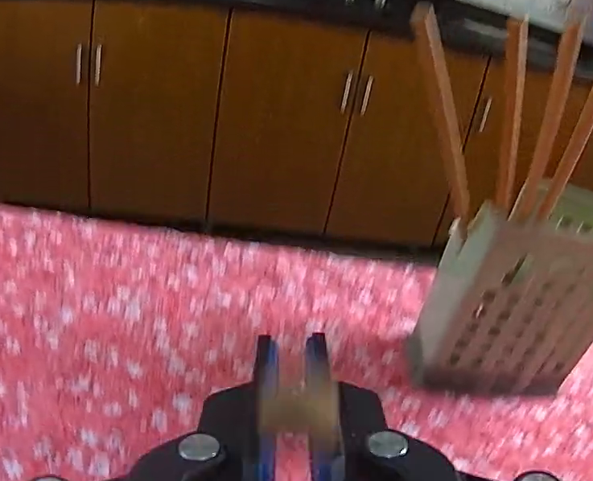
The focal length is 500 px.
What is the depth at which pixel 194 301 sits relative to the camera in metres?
0.35

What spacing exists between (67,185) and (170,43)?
1.793ft

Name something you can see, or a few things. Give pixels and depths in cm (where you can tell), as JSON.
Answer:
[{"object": "white perforated utensil holder", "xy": [519, 325], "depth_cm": 28.8}, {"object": "red floral tablecloth", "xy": [11, 350], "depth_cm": 27.6}, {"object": "chopstick", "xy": [298, 405]}]

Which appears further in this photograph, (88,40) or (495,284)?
(88,40)

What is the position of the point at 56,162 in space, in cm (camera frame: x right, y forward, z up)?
(-72.1, 135.3, 23.1)

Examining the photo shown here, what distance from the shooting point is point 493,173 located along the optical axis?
1.48m

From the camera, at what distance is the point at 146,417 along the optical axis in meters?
0.26

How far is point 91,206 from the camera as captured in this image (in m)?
1.45

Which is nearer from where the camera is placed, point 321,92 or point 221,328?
point 221,328

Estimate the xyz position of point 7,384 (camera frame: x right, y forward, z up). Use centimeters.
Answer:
(-17.4, 25.3, -8.8)

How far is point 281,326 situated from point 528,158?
1373 millimetres

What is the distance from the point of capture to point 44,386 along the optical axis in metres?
0.26

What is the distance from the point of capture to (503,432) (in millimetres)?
295

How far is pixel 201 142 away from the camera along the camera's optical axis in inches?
53.67

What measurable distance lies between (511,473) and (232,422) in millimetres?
255

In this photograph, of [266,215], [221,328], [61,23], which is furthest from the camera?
[266,215]

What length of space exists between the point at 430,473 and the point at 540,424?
0.29m

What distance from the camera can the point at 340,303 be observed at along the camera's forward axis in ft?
1.26
